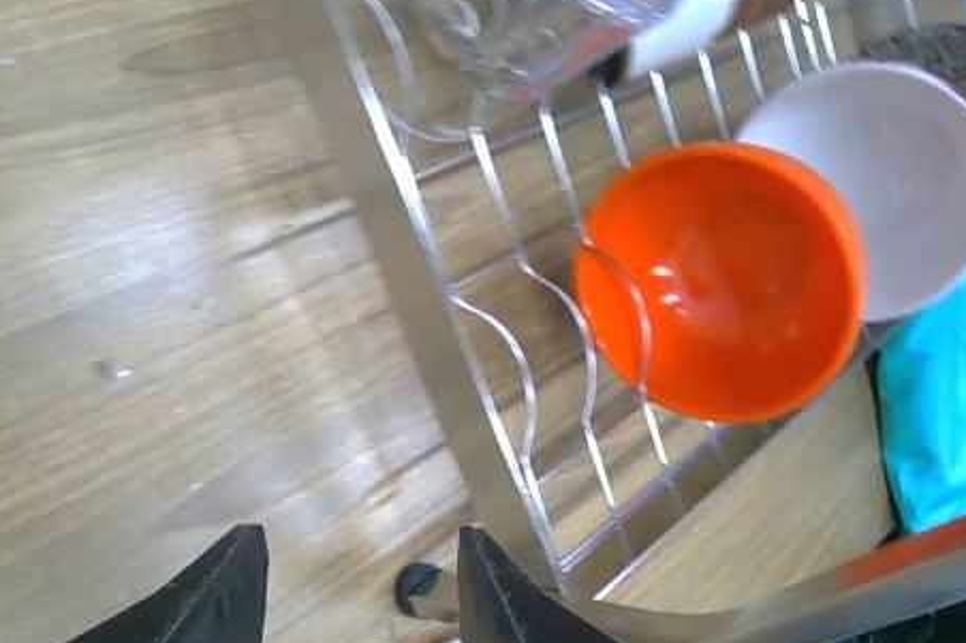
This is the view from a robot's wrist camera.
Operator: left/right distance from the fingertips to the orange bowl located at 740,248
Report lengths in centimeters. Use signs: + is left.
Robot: -13.8
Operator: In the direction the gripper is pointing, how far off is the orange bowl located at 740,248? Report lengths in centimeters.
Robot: 18.0
